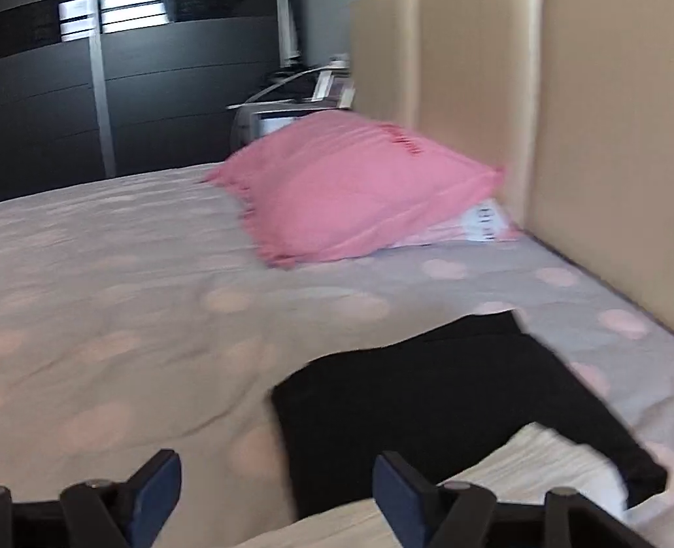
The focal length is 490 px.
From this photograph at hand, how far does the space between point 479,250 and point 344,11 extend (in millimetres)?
1409

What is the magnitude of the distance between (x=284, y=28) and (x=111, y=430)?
7.459 ft

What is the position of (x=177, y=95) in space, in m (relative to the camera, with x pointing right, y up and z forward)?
(-0.737, 0.884, 2.171)

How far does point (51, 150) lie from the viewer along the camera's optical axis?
206.9 cm

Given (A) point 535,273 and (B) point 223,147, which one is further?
(B) point 223,147

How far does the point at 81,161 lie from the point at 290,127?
1.508m

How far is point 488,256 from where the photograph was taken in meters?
0.802

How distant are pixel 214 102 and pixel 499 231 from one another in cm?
178.4

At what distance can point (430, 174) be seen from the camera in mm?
783

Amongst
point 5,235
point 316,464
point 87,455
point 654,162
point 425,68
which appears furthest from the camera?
point 425,68

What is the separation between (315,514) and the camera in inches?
10.42

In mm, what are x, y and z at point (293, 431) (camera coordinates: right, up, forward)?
(-31, -115, 348)

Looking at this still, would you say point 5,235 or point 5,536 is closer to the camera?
point 5,536

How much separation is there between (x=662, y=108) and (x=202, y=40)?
6.872 feet

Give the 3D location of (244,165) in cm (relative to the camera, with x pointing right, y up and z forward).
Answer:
(-22.1, 26.9, 117.1)

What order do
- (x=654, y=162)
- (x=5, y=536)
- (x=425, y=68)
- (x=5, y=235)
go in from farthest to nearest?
(x=425, y=68), (x=5, y=235), (x=654, y=162), (x=5, y=536)

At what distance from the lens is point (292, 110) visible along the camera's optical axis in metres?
1.669

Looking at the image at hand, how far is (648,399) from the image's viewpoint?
456 millimetres

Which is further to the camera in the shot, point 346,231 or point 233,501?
point 346,231

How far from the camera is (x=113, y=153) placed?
2.177m

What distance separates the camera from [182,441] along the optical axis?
0.402 metres

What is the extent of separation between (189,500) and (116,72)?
7.380 feet

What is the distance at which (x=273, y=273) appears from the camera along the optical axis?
0.728m
